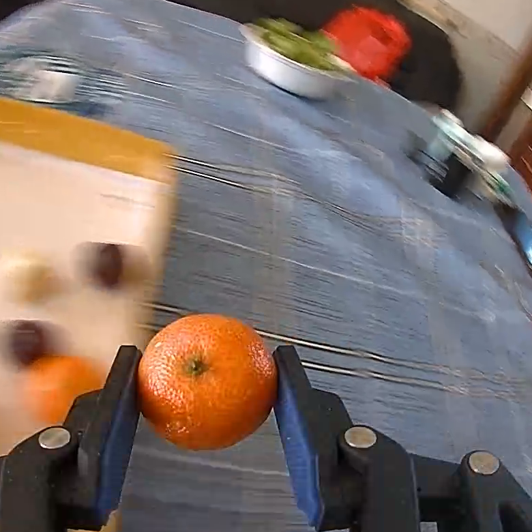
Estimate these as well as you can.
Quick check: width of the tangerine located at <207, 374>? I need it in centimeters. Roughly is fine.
4 cm wide.
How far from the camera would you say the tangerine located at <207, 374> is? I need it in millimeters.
The tangerine located at <207, 374> sits about 98 mm away.
